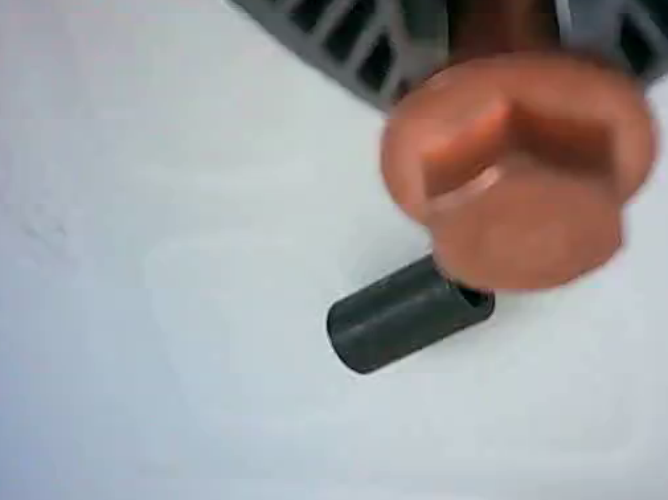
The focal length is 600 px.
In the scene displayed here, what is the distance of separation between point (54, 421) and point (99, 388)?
21 millimetres

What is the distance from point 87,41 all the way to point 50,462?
0.669 ft

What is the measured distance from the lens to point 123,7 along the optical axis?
12.29 inches

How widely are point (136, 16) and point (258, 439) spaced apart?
22.1 cm

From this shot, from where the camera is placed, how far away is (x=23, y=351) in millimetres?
239

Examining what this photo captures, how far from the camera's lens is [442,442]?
9.72 inches

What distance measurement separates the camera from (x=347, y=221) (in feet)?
0.96

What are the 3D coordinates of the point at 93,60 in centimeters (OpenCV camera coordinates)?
(-12.2, -9.6, 30.7)

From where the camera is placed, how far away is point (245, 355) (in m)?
0.25

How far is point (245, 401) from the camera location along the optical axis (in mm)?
240

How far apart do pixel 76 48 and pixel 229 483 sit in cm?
22.7

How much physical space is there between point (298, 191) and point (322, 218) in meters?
0.02

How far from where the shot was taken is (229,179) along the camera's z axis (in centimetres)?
29.1

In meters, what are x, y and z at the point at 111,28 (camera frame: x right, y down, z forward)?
(-0.114, -0.114, 0.310)

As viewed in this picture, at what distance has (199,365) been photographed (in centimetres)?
24.5

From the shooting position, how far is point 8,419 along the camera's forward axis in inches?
9.33

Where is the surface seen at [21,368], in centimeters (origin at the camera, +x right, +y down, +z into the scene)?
(-12.2, 4.6, 23.8)

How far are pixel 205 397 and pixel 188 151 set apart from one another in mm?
121
